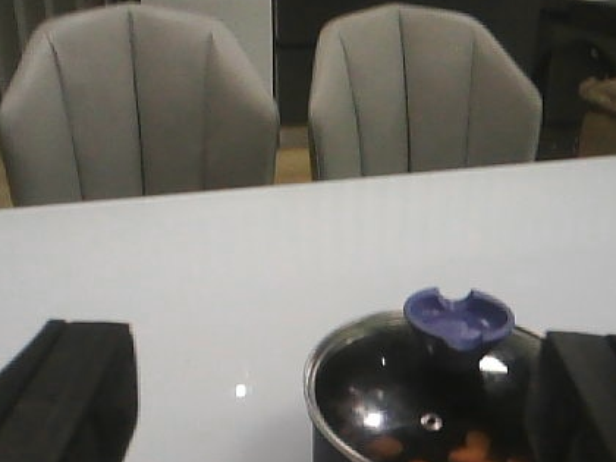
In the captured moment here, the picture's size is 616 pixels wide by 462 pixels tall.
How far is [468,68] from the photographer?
143.5 cm

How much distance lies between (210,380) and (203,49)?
0.893m

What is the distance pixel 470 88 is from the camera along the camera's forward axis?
1439 mm

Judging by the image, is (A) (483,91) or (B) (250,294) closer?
(B) (250,294)

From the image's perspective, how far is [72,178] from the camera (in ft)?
4.239

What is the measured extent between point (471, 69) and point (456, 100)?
0.220 feet

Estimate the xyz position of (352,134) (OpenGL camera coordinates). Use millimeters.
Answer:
(86, 187, -1381)

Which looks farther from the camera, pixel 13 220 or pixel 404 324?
pixel 13 220

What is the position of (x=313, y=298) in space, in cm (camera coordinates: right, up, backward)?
(0.5, -6.5, -69.3)

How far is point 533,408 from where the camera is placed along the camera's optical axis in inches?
4.32

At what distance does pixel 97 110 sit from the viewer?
1304mm

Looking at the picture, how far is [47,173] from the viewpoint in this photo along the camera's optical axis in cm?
123.9

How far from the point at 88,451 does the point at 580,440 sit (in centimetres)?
6.1

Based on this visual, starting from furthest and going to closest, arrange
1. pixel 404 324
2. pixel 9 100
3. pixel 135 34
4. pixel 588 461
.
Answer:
pixel 135 34 → pixel 9 100 → pixel 404 324 → pixel 588 461

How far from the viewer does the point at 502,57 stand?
1410 millimetres

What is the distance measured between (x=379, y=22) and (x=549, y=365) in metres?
1.390

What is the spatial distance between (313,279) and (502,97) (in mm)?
843

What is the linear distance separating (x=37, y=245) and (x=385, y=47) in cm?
86.3

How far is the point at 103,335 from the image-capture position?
105mm

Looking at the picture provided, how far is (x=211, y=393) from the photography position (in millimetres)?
557

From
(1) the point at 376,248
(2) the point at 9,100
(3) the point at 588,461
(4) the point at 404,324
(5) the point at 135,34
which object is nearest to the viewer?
(3) the point at 588,461

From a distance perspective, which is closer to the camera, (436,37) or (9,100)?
(9,100)

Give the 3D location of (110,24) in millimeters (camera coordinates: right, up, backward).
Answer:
(-357, 375, -1310)
